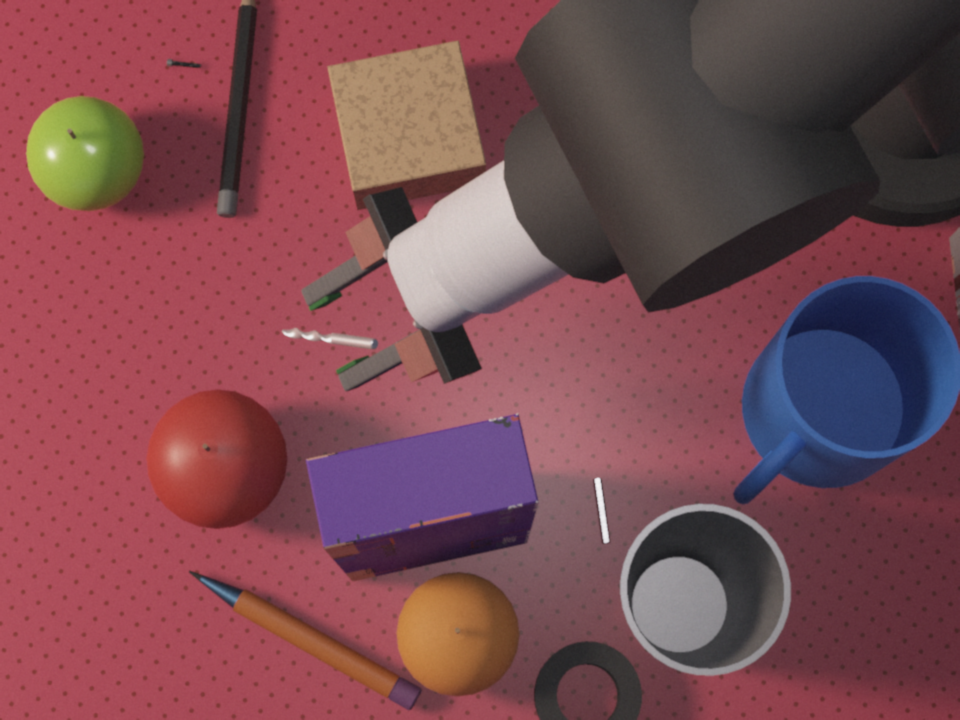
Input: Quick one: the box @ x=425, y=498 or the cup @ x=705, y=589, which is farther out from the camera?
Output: The cup
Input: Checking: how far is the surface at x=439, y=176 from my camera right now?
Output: 94.3 cm
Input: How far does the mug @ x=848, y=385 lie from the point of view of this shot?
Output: 95.0 cm
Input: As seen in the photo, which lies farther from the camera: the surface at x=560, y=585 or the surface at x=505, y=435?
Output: The surface at x=560, y=585
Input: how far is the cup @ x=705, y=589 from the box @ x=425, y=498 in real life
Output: 22.7 cm
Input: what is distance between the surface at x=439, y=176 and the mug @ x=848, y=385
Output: 24.5 cm
